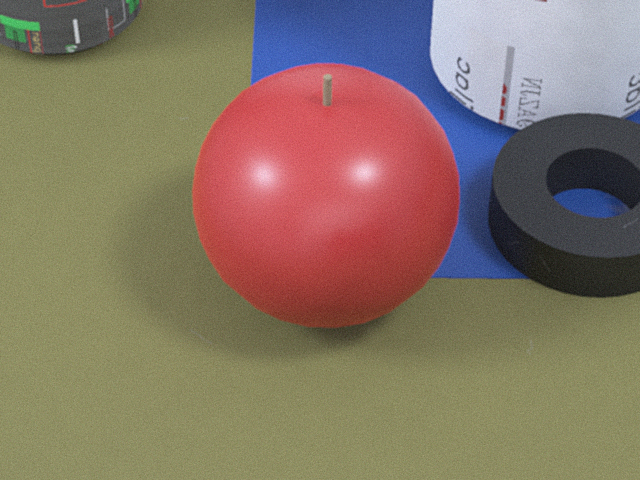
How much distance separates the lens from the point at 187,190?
55.9cm

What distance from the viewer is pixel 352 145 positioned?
469 millimetres

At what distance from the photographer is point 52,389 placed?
1.642ft

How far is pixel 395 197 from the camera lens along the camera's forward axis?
46.9cm

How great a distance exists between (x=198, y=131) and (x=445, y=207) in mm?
127

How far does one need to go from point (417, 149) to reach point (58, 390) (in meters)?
0.131

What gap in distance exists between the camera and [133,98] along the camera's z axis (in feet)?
1.939

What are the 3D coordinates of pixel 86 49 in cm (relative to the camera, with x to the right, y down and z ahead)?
(-8.5, -7.0, 60.6)

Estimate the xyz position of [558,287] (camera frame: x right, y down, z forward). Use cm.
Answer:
(7.6, 1.5, 52.7)

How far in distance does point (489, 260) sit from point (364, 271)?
77 millimetres

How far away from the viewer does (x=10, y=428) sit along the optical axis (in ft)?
1.609

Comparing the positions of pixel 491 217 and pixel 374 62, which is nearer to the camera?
pixel 491 217

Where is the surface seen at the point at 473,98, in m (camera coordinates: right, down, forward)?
(0.053, -0.049, 0.574)

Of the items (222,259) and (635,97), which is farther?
(635,97)

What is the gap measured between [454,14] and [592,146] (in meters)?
0.065

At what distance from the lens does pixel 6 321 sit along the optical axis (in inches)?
20.43

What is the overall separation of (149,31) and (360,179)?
0.587 ft

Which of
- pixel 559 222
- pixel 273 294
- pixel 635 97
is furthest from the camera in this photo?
pixel 635 97

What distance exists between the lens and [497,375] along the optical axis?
19.89 inches

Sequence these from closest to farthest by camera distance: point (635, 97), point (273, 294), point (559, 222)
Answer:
point (273, 294) < point (559, 222) < point (635, 97)

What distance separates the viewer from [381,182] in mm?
468

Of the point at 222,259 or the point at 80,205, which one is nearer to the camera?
the point at 222,259

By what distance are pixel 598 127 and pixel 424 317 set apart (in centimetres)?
9.2
